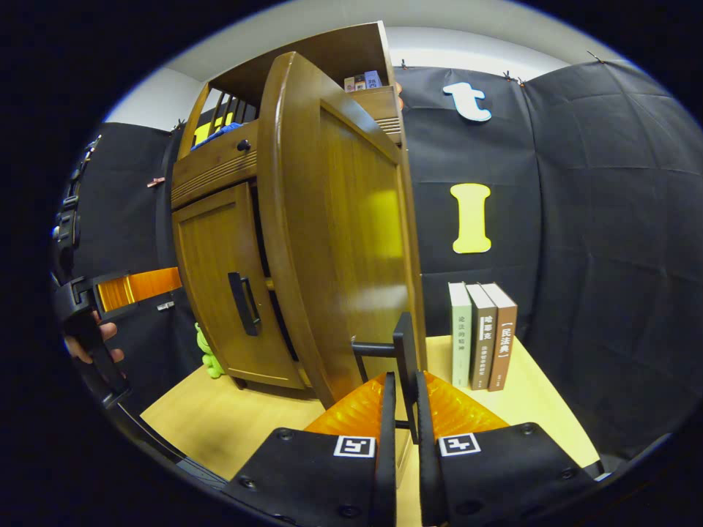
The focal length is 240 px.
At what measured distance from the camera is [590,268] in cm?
52.8

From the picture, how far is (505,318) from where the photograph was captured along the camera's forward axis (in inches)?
15.04

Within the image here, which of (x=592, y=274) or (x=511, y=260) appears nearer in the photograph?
(x=592, y=274)

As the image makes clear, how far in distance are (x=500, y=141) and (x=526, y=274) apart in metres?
0.715

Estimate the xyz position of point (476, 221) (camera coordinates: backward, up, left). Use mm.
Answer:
(-842, 201, -501)

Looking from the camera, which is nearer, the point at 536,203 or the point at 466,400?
the point at 466,400

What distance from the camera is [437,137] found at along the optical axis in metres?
0.787

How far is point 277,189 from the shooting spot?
0.098 m

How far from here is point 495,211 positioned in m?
0.817

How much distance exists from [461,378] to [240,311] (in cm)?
55.4

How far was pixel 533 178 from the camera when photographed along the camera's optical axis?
2.457 feet

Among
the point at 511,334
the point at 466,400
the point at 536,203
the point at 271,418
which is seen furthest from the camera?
the point at 536,203

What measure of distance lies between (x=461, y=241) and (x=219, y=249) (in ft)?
2.782

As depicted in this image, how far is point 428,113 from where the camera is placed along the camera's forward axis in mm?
766

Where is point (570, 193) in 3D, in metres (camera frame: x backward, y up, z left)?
(-0.580, 0.335, -0.840)

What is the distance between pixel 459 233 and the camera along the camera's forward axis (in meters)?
0.864

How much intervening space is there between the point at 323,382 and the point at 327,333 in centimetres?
3.5

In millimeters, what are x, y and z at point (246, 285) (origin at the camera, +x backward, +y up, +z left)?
(-427, -45, 209)

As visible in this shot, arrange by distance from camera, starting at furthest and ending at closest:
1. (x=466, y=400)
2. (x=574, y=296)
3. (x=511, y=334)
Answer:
1. (x=574, y=296)
2. (x=511, y=334)
3. (x=466, y=400)

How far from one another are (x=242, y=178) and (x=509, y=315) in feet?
1.978

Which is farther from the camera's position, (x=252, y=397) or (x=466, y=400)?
(x=252, y=397)

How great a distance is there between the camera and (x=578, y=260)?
1.927 feet

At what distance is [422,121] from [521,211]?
0.622 meters
